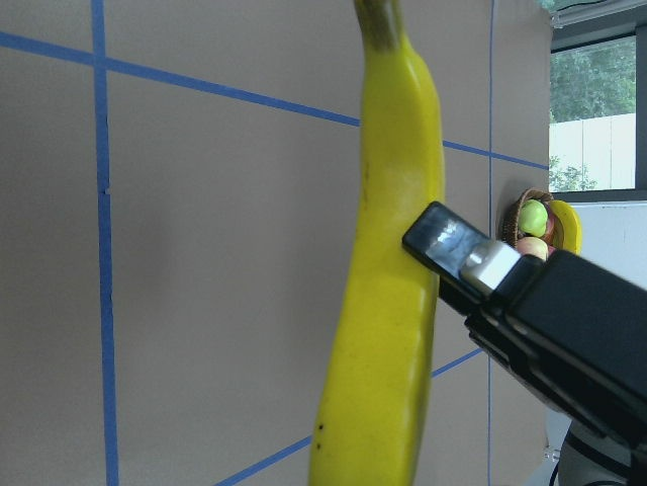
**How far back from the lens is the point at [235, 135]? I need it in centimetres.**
47.8 cm from the camera.

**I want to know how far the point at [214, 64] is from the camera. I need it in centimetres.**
Depth: 45.7 cm.

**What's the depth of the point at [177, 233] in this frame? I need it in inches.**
Roughly 17.0 in from the viewpoint.

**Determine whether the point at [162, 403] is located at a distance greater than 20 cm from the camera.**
yes

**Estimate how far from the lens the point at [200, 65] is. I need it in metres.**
0.445 m.

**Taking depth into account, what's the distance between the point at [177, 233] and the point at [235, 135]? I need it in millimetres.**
approx 120 mm

